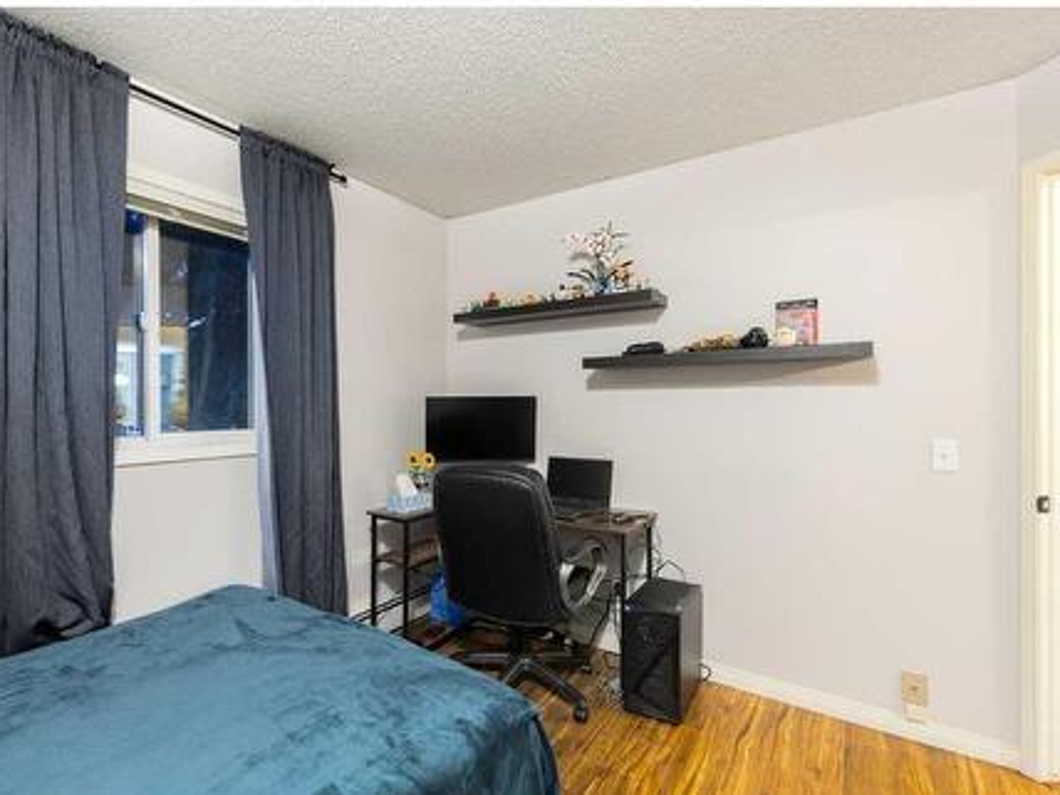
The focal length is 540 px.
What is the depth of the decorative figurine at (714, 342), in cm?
241.0
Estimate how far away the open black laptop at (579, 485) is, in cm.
284.6
